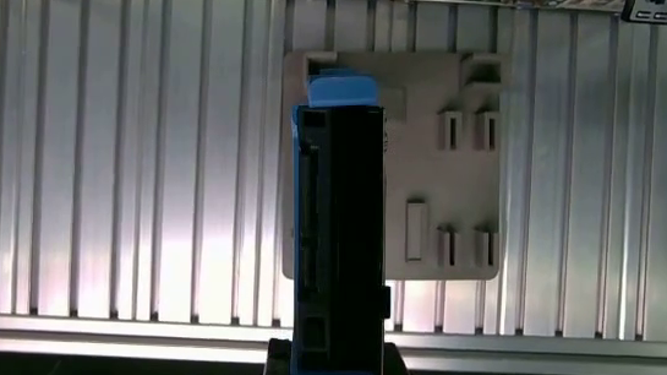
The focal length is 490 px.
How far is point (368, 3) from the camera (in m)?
0.47
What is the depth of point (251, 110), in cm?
47.1
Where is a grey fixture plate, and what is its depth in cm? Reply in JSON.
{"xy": [438, 97], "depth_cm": 46.5}
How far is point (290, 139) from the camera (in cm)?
47.3
